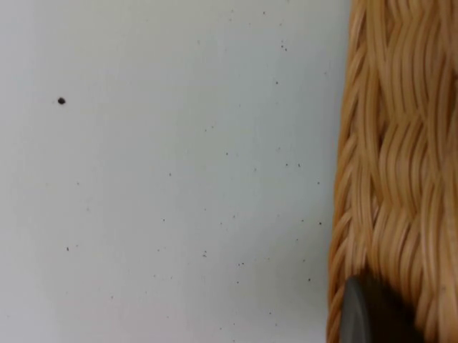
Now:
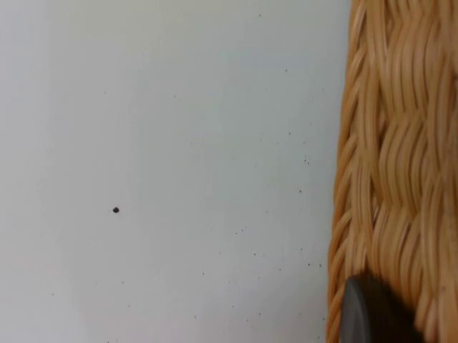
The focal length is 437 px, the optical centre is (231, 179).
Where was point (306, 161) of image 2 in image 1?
[284, 46]
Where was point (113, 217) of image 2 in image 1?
[59, 109]
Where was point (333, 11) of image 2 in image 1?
out of view
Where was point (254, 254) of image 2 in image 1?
[227, 153]
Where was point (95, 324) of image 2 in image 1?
[50, 229]
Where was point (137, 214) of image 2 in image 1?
[88, 106]
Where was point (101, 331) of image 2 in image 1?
[58, 237]
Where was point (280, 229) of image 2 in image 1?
[255, 125]
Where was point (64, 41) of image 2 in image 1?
out of view
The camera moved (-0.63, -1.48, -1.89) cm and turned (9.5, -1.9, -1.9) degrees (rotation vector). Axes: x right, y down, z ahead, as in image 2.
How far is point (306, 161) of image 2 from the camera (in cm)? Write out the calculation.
Same point in image 1: (284, 46)
Lens distortion: small
Corrected for the turn = (284, 46) rotated by (-9.5, 1.9, 1.9) degrees = (300, 124)
Disparity in y = 124 - 161 = -37 px
Pixels from centre = 124 - 179 = -55 px
Depth = (focal length × move down - pixels from centre × move ahead) / disparity = (437 × (-1.48) - (-55) × (-1.89)) / (-37) = (-646.76 - 103.95) / (-37) = -750.71 / (-37) = 20.3 cm
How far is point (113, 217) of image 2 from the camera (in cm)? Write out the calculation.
Same point in image 1: (59, 109)
Lens distortion: small
Corrected for the turn = (59, 109) rotated by (-9.5, 1.9, 1.9) degrees = (79, 177)
Disparity in y = 177 - 217 = -40 px
Pixels from centre = 177 - 179 = -2 px
Depth = (focal length × move down - pixels from centre × move ahead) / disparity = (437 × (-1.48) - (-2) × (-1.89)) / (-40) = (-646.76 - 3.78) / (-40) = -650.54 / (-40) = 16.3 cm
